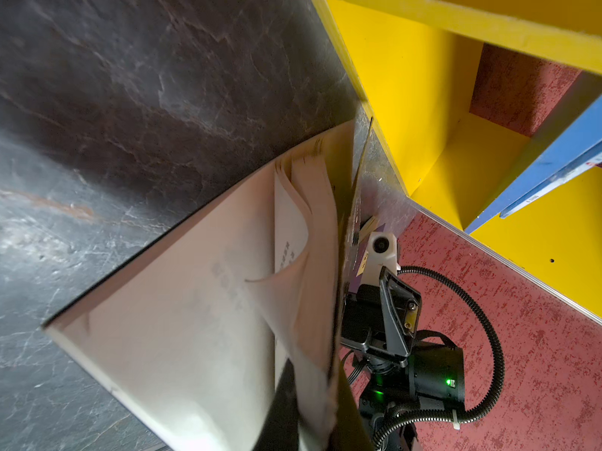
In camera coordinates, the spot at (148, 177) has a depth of 5.0 in.
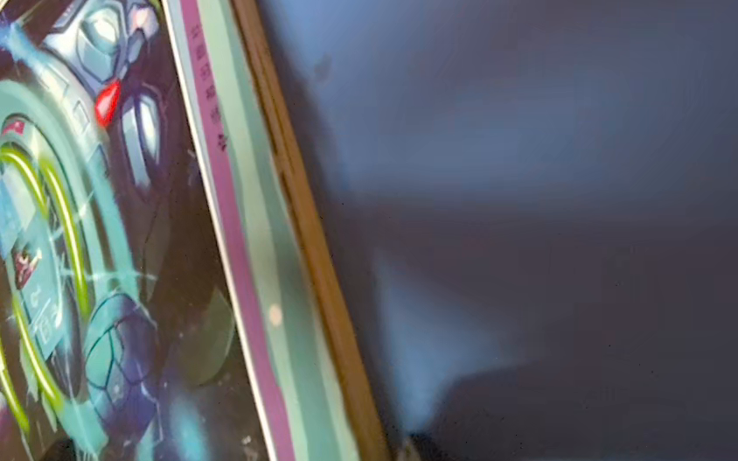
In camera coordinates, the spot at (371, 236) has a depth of 4.3 in.
